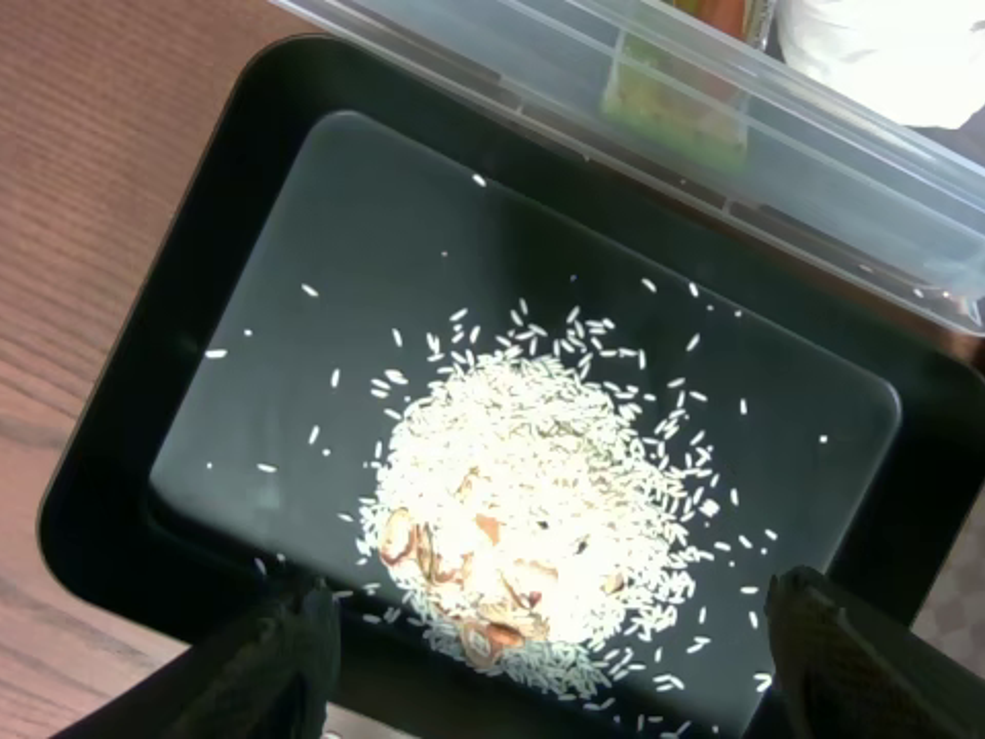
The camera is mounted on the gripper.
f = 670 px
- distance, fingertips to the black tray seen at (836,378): 19.7 centimetres
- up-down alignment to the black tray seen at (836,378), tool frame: down 4.3 centimetres
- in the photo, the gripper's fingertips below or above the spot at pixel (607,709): above
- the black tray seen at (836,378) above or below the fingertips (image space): above
